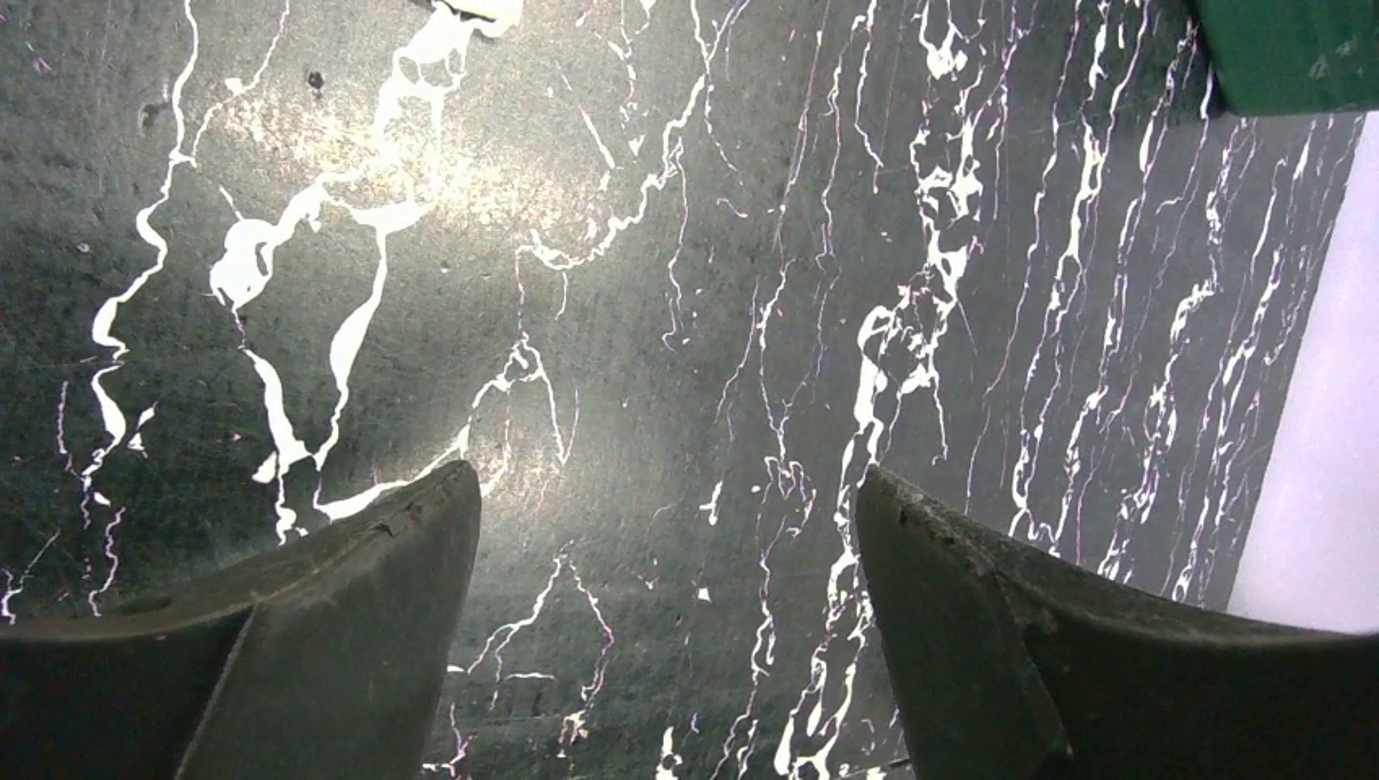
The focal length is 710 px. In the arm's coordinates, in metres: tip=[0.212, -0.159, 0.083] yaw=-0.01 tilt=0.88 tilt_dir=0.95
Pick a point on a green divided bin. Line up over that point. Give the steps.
Green divided bin: pixel (1295, 47)
Where the gripper would land: (531, 419)
Gap right in the picture ≈ 0.406 m
Gap up in the picture ≈ 0.155 m
Picture right, in the arm's axes = (cos(yaw), sin(yaw)) = (cos(-0.01), sin(-0.01)) = (1.000, -0.010)
Picture up, in the arm's axes = (-sin(yaw), cos(yaw)) = (0.010, 1.000)
Move = gap right × picture right + gap up × picture up = 0.406 × (1.000, -0.010) + 0.155 × (0.010, 1.000) = (0.408, 0.151) m
New position = tip + move = (0.212, -0.159) + (0.408, 0.151) = (0.620, -0.008) m
Distance to move = √(0.408² + 0.151²) = 0.435 m
Lined up already (within 0.02 m)? 0.435 ≥ 0.02, so no
